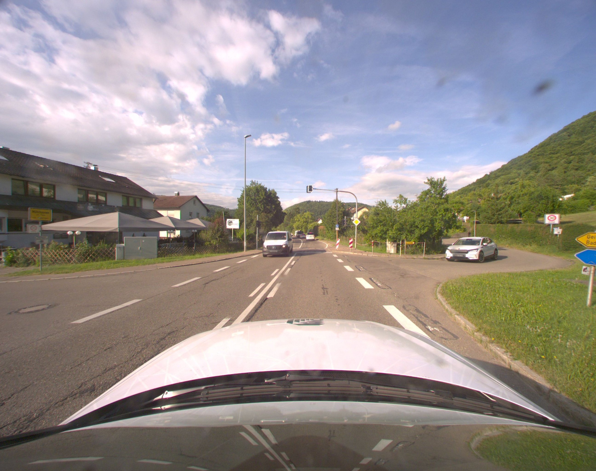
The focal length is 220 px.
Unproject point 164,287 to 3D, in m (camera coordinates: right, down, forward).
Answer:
(-4.41, 1.69, 7.16)

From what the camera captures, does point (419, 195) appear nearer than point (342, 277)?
No

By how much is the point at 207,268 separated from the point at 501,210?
1699 inches

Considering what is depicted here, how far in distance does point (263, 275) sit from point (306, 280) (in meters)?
2.06

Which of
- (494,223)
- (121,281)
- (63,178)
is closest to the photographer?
(121,281)

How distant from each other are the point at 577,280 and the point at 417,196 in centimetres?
1307

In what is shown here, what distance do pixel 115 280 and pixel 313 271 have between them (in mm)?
7814

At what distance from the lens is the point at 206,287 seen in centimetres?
697

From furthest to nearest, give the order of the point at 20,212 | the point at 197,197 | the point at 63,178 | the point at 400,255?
the point at 197,197 → the point at 63,178 → the point at 20,212 → the point at 400,255

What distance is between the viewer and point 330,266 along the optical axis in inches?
416

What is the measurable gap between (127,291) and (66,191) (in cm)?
2539

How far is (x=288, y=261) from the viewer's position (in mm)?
13065

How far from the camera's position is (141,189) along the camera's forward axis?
3314cm

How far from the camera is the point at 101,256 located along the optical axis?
14921 millimetres

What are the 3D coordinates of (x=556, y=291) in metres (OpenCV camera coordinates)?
(7.08, 1.56, 6.20)

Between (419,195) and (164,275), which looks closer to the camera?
(164,275)

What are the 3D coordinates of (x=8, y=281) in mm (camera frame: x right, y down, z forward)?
(-12908, 2057, 9809)

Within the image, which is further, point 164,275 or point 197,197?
point 197,197

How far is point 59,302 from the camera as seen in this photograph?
19.0 feet

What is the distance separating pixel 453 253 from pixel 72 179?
3657 centimetres

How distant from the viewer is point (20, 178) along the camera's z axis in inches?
767

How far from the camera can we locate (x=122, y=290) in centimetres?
702

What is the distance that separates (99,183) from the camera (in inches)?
1060
